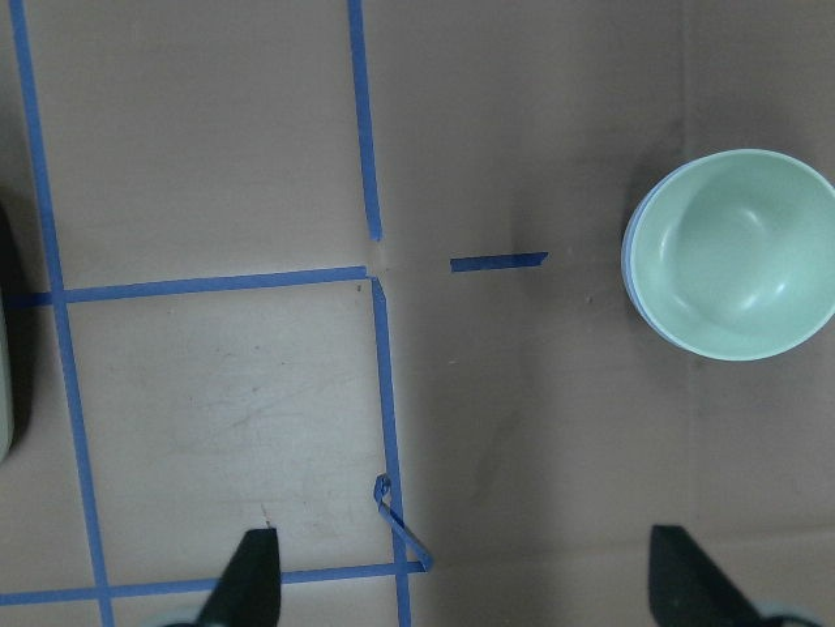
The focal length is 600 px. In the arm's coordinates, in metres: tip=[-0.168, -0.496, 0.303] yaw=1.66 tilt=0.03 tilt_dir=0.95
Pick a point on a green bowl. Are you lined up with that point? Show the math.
Green bowl: at (736, 255)
Spot straight below the gripper: (429, 341)
Gap right in the picture ~ 0.228 m
Gap up in the picture ~ 0.063 m
Picture right, in the arm's axes = (cos(yaw), sin(yaw)) = (cos(1.66), sin(1.66)) = (-0.089, 0.996)
Picture up, in the arm's axes = (-sin(yaw), cos(yaw)) = (-0.996, -0.089)
Move = gap right * picture right + gap up * picture up = 0.228 * (-0.089, 0.996) + 0.063 * (-0.996, -0.089) = (-0.083, 0.221) m
Goal = tip + move = (-0.168, -0.496) + (-0.083, 0.221) = (-0.251, -0.275) m
Distance to move = sqrt((-0.083)**2 + 0.221**2) = 0.236 m
Lined up (within 0.02 m)? 0.236 >= 0.02, so no
